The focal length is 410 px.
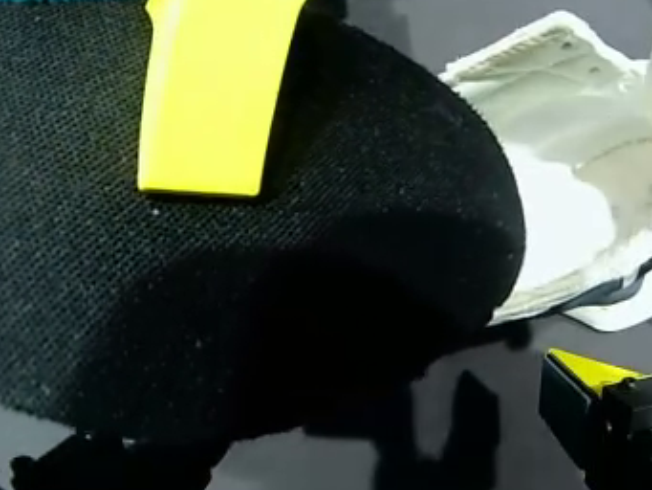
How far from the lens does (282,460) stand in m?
0.188

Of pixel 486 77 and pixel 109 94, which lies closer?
pixel 109 94

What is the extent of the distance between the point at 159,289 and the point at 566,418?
9.3 centimetres

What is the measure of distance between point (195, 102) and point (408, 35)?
0.746ft

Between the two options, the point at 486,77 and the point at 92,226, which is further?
the point at 486,77

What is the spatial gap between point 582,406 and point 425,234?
5.4 centimetres

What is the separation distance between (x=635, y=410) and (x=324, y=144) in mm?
77

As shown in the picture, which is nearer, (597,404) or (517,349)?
(597,404)

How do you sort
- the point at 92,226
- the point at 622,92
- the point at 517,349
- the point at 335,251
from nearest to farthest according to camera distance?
the point at 92,226 → the point at 335,251 → the point at 622,92 → the point at 517,349

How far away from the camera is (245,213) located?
0.066 m

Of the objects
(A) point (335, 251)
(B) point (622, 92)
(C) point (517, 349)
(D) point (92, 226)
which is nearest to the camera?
(D) point (92, 226)

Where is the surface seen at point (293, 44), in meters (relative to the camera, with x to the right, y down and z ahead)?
(-0.008, -0.040, 0.076)

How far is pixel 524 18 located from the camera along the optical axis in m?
0.225

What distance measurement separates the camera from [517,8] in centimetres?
22.8

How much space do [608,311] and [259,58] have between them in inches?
7.34

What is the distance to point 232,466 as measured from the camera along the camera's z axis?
19.2 cm

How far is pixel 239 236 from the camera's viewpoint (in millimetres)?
66

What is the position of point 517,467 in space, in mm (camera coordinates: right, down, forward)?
(87, 114, 163)

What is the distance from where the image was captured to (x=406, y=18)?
0.792ft

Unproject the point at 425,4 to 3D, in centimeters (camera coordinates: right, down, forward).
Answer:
(6.3, -16.8, 24.2)

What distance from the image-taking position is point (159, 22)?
0.175ft

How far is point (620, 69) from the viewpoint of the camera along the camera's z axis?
9.7 cm
